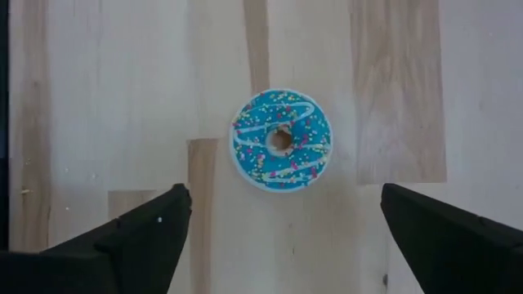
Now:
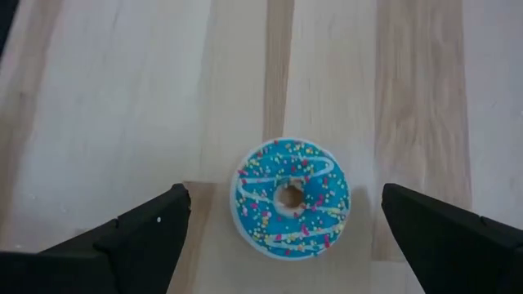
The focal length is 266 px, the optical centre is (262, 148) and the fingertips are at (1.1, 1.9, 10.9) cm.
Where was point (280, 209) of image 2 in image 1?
[273, 151]
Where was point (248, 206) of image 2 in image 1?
[245, 151]
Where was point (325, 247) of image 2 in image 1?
[313, 177]
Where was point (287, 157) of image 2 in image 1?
[272, 106]
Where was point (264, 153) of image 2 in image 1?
[252, 106]
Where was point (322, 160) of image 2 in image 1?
[303, 105]
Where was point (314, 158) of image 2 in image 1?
[295, 104]
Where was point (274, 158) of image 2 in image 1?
[262, 108]
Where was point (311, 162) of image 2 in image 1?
[293, 107]
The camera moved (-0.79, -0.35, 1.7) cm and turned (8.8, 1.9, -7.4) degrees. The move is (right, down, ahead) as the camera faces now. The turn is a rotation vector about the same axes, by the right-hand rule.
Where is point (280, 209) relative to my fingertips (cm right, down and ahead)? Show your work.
Same point in image 1: (273, 151)
Lens distortion: small
Corrected for the turn = (273, 151) rotated by (-8.8, -1.9, 7.4) degrees = (261, 193)
Shift in x = 261 - 280 = -19 px
Pixels from centre = 261 - 262 = -1 px
Depth = (focal length * move right - pixels from centre * move ahead) / shift = (266 * (-0.79) - (-1) * 1.7) / (-19) = (-210.14 - (-1.7)) / (-19) = -208.44 / (-19) = 11.0 cm
Right of the camera = (x - centre x) * depth / focal length = (280 - 262) * 11.0 / 266 = 0.7 cm
Down from the camera = (y - centre y) * depth / focal length = (209 - 148) * 11.0 / 266 = 2.5 cm
Offset = (right, down, depth) - fingertips = (0.7, 2.5, 11.0) - (1.1, 1.9, 10.9) = (-0.4, 0.6, 0.1) cm
Would closing now pinch that exact spot? yes
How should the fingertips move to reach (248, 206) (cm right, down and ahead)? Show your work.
Same point in image 1: (245, 151)
Lens distortion: small
Corrected for the turn = (245, 151) rotated by (-8.8, -1.9, 7.4) degrees = (233, 189)
Shift in y = 189 - 206 = -17 px
Pixels from centre = 189 - 148 = 41 px
Depth = (focal length * move down - pixels from centre * move ahead) / shift = (266 * (-0.35) - 41 * 1.7) / (-17) = (-93.1 - 69.7) / (-17) = -162.8 / (-17) = 9.6 cm
Right of the camera = (x - centre x) * depth / focal length = (248 - 262) * 9.6 / 266 = -0.5 cm
Down from the camera = (y - centre y) * depth / focal length = (206 - 148) * 9.6 / 266 = 2.1 cm
Offset = (right, down, depth) - fingertips = (-0.5, 2.1, 9.6) - (1.1, 1.9, 10.9) = (-1.6, 0.2, -1.3) cm
Would closing now pinch that exact spot? yes
